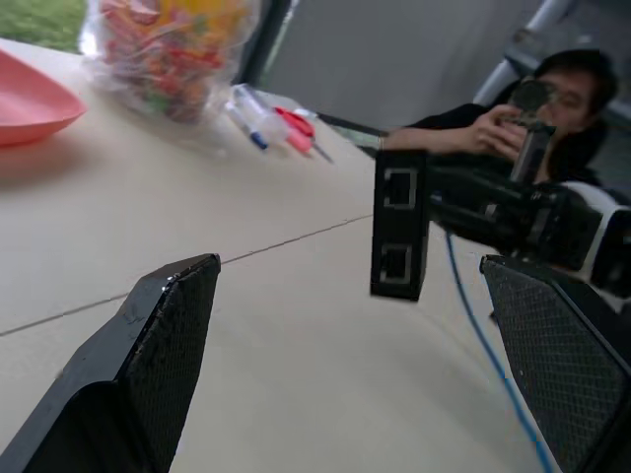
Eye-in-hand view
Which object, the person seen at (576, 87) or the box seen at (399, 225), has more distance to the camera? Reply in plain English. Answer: Ranking the person seen at (576, 87) and the box seen at (399, 225) by depth, the farther comes out as the person.
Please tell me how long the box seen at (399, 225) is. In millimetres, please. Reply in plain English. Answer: Along its longest axis, the box seen at (399, 225) measures 60 millimetres.
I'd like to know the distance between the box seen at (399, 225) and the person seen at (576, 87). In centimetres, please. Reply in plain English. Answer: distance from the box seen at (399, 225) to the person seen at (576, 87) is roughly 106.1 centimetres
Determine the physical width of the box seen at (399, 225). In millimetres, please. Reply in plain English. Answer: The box seen at (399, 225) has a width of 22 millimetres.
